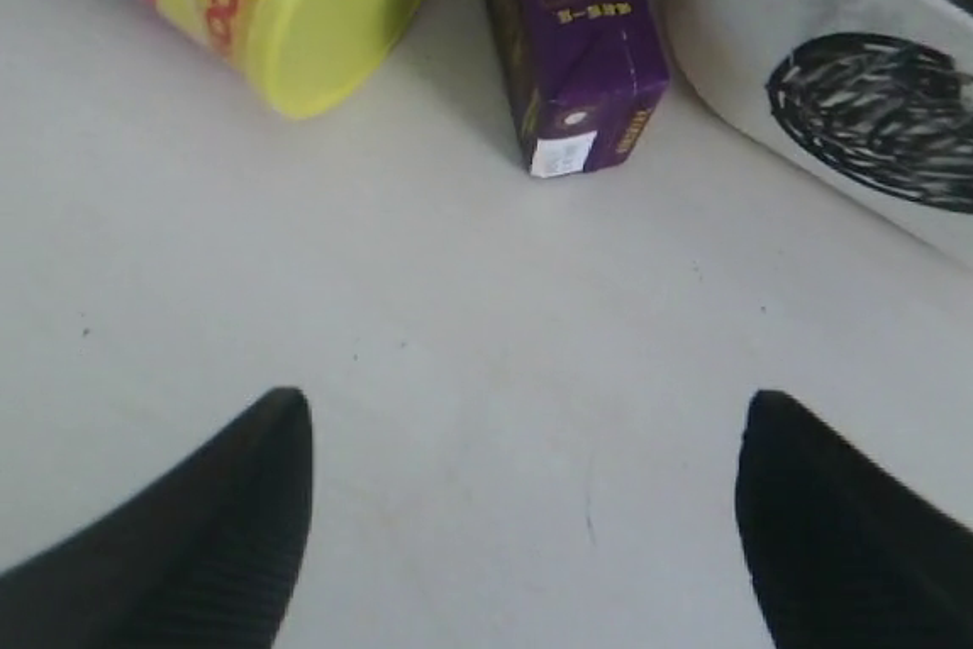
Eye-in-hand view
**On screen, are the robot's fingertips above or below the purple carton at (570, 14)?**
Below

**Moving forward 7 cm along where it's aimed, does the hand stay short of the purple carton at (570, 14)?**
Yep

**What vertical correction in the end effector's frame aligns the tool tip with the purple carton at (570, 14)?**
4.9 cm up

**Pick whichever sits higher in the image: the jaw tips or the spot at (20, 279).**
The spot at (20, 279)

